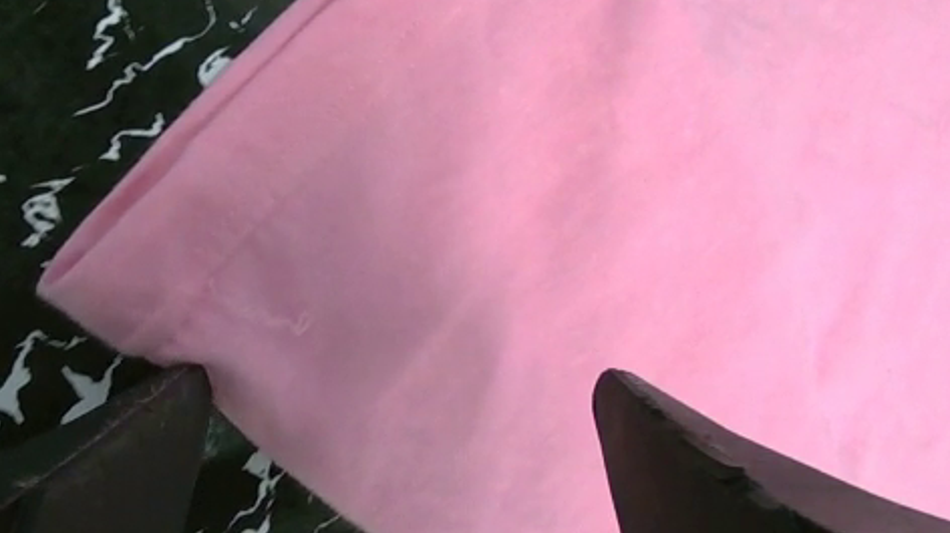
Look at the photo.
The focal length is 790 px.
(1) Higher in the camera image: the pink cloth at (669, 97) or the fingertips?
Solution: The pink cloth at (669, 97)
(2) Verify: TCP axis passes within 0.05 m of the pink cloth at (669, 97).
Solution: No
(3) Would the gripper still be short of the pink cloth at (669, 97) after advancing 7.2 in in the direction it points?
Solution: No
